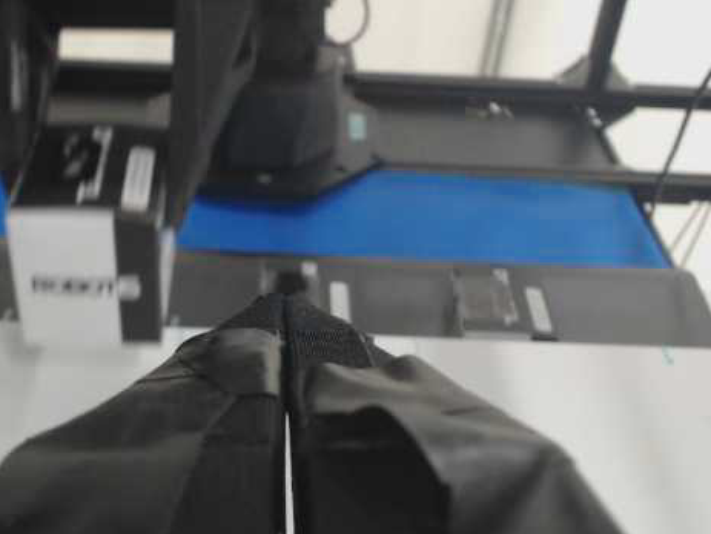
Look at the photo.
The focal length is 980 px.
<question>Estimate the camera's range to the spot at pixel (607, 436). Give it in inches.</question>
<answer>15.0 inches, roughly.</answer>
<question>Estimate the camera's range to the spot at pixel (309, 433). Give it in inches.</question>
<answer>2.6 inches, roughly.</answer>
<question>Estimate the camera's range to the spot at pixel (243, 401). Give it in inches.</question>
<answer>2.9 inches, roughly.</answer>
<question>Estimate the camera's range to the spot at pixel (707, 468). Give it in inches.</question>
<answer>14.6 inches, roughly.</answer>
<question>Estimate the camera's range to the spot at pixel (317, 283). Give it in inches.</question>
<answer>20.5 inches, roughly.</answer>
<question>Estimate the camera's range to the spot at pixel (668, 59). Give it in inches.</question>
<answer>51.4 inches, roughly.</answer>
